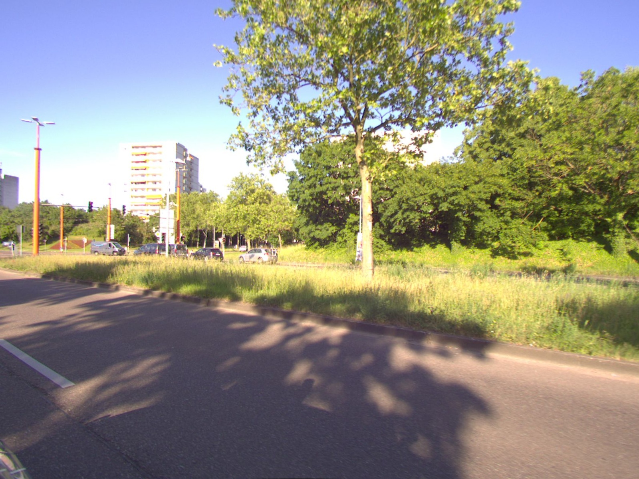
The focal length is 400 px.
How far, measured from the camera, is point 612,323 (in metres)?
5.98

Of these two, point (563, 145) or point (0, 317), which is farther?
point (563, 145)

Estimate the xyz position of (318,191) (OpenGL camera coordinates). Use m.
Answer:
(-0.11, 4.53, -38.30)

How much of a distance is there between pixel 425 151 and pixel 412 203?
19.3m

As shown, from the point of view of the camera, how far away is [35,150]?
35.8 meters

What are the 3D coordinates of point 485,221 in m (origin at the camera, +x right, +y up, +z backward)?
(13.00, 1.39, -31.92)

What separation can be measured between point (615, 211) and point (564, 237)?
418cm

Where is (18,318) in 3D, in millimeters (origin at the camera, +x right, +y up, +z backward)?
(-5927, -1513, -7591)

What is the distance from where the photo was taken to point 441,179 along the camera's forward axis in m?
31.7

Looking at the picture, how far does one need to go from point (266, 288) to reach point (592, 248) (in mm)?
29061

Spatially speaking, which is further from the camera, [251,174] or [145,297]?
[251,174]

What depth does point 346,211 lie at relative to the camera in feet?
136

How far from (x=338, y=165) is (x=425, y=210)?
9440 mm

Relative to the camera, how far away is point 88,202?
140 ft

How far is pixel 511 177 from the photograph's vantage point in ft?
109

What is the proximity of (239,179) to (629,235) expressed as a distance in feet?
204

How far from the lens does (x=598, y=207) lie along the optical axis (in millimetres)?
27175

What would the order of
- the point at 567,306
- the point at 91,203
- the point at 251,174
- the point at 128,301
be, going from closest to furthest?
the point at 567,306 → the point at 128,301 → the point at 91,203 → the point at 251,174

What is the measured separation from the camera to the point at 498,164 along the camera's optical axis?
124 feet

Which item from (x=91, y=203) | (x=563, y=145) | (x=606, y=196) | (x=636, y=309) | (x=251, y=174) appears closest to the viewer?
(x=636, y=309)

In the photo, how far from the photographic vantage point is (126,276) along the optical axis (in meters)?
12.2

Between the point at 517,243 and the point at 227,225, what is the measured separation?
5517 centimetres

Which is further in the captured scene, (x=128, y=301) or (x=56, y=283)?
(x=56, y=283)
